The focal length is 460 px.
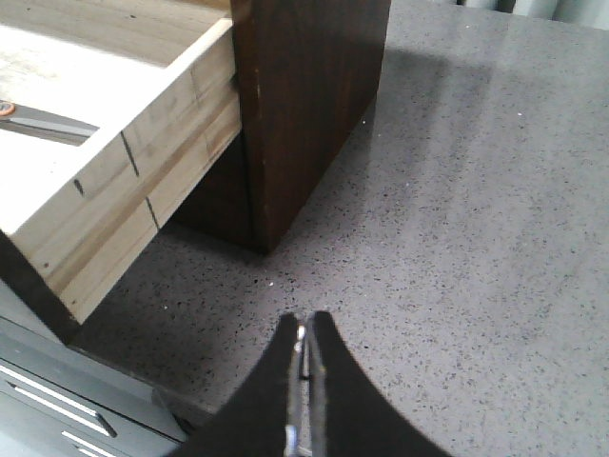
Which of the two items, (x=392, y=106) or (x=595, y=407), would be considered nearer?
(x=595, y=407)

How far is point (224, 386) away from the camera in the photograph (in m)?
0.285

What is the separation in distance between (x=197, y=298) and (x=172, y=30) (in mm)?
182

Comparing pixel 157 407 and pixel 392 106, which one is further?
pixel 392 106

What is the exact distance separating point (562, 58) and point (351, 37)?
13.47 inches

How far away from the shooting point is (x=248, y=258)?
350 millimetres

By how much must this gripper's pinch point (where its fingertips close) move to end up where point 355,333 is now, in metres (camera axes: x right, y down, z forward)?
(0.031, 0.044, 0.191)

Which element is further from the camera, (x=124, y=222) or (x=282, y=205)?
(x=282, y=205)

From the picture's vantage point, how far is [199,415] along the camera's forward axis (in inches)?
11.18

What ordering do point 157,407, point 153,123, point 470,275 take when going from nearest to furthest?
point 153,123 → point 157,407 → point 470,275

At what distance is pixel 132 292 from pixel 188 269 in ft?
0.134

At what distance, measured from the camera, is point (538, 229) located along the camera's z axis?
0.372 m

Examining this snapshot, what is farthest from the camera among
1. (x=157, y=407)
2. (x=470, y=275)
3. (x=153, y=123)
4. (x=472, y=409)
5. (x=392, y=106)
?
(x=392, y=106)

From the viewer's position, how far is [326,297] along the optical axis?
32.7 centimetres

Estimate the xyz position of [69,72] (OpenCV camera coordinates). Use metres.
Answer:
(-0.148, -0.091, 0.292)

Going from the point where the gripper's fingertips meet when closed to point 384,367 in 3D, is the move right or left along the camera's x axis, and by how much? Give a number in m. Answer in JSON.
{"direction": "right", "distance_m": 0.047}

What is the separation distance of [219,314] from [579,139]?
1.236 ft

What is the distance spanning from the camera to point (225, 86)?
239 mm

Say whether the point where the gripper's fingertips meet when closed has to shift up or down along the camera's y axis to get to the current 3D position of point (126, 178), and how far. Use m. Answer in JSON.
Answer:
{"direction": "up", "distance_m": 0.048}

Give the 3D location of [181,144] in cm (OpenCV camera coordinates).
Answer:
(-6.0, -3.5, 21.9)

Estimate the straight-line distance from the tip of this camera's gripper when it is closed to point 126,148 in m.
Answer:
0.116

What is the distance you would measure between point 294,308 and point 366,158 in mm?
174

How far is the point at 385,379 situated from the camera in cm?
28.8

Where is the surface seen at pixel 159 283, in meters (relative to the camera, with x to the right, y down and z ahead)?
(-0.107, 0.046, 0.335)

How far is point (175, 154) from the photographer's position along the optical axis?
0.714ft

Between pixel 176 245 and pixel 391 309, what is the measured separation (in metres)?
0.168

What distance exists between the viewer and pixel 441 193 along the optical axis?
0.400 metres
